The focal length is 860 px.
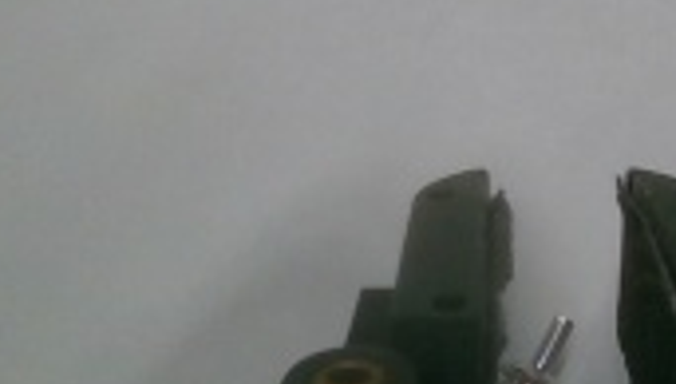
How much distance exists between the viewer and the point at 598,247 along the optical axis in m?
0.127

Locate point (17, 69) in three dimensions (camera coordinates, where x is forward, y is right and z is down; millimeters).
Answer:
(134, -46, -18)

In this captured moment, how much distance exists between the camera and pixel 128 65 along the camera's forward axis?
0.448 ft

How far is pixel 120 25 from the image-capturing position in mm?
140

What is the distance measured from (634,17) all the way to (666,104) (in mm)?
20

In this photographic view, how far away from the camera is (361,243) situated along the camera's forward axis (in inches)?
4.90

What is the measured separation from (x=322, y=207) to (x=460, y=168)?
2.3 centimetres

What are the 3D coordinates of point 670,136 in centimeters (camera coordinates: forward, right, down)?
(14.0, 5.7, -0.9)

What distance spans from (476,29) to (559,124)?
0.023 m

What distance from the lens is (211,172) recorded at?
128 millimetres

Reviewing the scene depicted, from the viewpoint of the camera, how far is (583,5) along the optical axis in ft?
0.502

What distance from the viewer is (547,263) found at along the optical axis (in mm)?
125

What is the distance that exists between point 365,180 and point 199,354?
3.5cm

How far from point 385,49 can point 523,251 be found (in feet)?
0.136

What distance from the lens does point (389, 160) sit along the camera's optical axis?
0.434 ft

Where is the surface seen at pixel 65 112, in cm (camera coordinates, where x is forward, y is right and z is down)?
(13.1, -3.9, -1.1)

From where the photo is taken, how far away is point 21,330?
115 mm

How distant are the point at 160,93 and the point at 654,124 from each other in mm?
80
